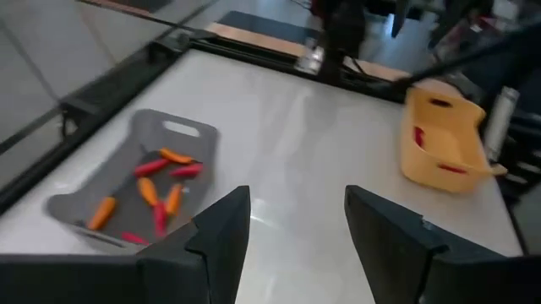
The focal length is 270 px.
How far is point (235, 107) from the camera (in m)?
0.578
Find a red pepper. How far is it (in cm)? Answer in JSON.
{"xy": [155, 165], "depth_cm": 43.0}
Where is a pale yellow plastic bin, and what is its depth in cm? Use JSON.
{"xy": [444, 163], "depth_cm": 42.6}
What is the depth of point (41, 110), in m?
1.763
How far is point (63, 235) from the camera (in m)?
0.354
